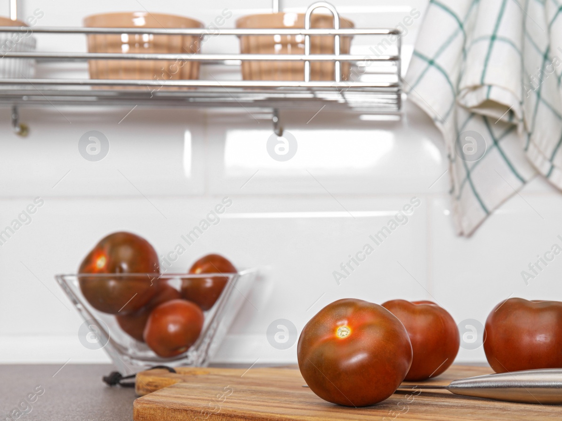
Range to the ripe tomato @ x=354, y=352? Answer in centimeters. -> around 60.6 centimetres
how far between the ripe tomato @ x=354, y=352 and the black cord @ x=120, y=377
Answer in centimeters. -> around 25.6 centimetres
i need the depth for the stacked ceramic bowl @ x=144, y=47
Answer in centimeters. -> around 82.6 centimetres
